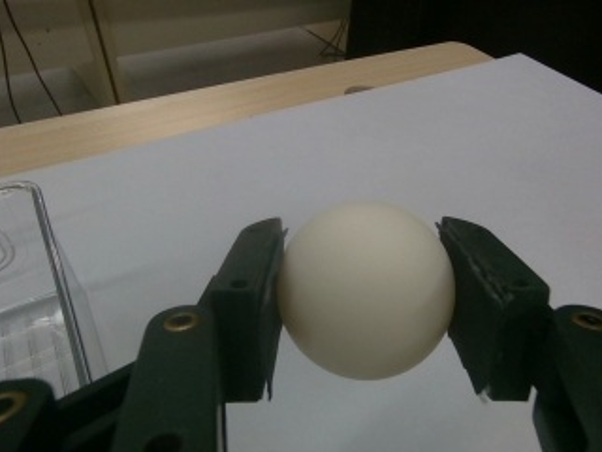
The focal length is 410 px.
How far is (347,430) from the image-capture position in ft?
0.616

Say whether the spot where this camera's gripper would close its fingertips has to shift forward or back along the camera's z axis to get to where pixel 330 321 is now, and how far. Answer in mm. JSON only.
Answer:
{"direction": "back", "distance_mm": 29}

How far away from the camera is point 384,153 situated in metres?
0.342

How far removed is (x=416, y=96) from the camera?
41.6cm

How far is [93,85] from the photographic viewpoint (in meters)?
1.474

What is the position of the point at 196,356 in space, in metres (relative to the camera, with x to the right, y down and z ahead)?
(-0.017, 0.021, 0.066)

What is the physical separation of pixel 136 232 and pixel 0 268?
0.248 ft

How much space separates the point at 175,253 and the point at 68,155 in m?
0.160

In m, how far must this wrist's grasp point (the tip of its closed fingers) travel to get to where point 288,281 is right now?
0.028

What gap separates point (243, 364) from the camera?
0.080 metres

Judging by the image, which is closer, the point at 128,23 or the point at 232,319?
the point at 232,319

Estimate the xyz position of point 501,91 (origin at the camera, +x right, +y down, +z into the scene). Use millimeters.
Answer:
(223, -150, 441)

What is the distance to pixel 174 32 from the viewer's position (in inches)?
53.85

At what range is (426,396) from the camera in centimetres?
20.1

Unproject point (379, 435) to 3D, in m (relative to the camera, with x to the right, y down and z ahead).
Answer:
(0.036, 0.097, 0.187)

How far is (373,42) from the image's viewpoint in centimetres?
132.0

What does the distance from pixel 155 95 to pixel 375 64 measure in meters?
1.279

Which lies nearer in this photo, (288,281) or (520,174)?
(288,281)

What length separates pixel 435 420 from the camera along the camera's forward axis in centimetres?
19.3

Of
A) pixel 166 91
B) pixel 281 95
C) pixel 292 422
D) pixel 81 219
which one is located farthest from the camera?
pixel 166 91

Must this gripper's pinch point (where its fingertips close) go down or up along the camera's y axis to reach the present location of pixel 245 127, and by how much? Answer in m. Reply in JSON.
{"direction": "up", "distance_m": 0.092}

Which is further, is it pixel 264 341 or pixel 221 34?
pixel 221 34

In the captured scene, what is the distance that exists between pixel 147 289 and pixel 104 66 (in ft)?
4.323

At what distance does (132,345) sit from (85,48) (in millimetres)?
1326

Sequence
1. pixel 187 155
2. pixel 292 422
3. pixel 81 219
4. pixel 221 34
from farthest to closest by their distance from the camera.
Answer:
pixel 221 34 → pixel 187 155 → pixel 81 219 → pixel 292 422

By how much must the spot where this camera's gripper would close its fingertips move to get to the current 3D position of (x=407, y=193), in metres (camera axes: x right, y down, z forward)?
(0.066, -0.033, 0.196)

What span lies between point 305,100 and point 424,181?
0.581ft
